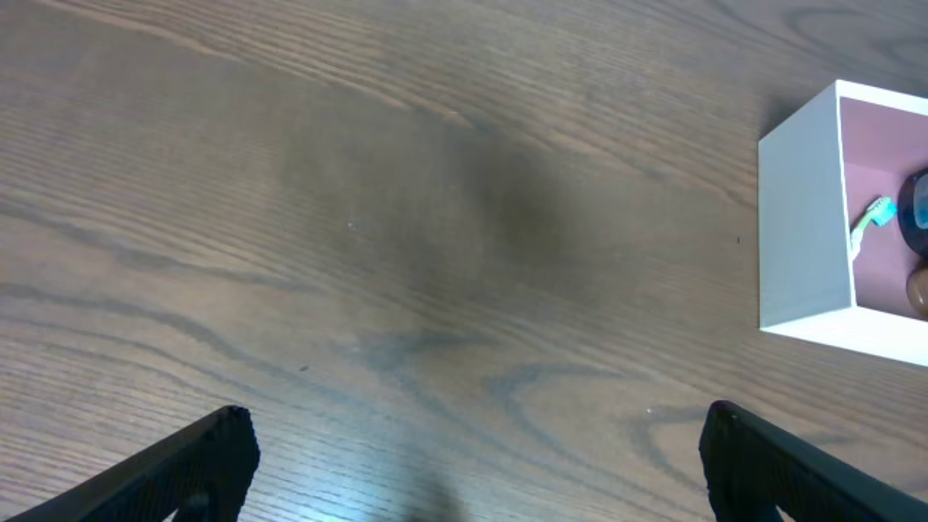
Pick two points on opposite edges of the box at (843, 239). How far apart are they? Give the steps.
Actual size: about 21.3 cm
Opposite edges: (843, 81), (843, 347)
Size in pixels = 347 - 81 = 266 px
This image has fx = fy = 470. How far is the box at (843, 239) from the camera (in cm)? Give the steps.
Distance from the camera = focal length * actual size / size in pixels = 470 * 21.3 / 266 = 37.6 cm
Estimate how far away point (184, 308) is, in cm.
34.9
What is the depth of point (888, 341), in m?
0.358
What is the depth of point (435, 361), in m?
0.359
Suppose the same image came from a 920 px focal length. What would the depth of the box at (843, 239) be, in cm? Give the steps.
Distance from the camera = focal length * actual size / size in pixels = 920 * 21.3 / 266 = 73.7 cm
